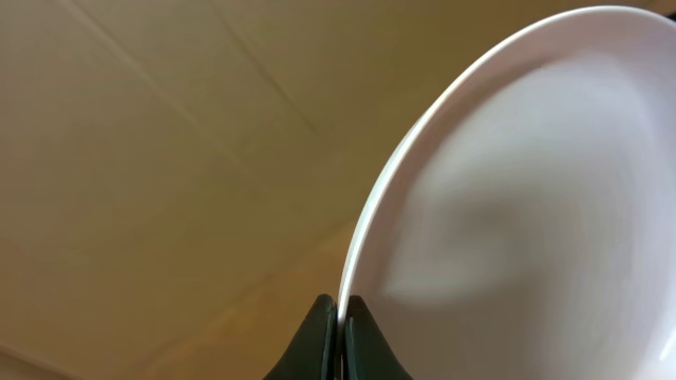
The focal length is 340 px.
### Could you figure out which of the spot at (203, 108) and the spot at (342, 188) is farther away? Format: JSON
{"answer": "spot at (342, 188)"}

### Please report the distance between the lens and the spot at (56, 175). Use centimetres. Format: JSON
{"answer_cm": 54.8}

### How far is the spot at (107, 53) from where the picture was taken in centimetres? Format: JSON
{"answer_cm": 47.1}

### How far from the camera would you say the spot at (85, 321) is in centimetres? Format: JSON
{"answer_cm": 71.2}

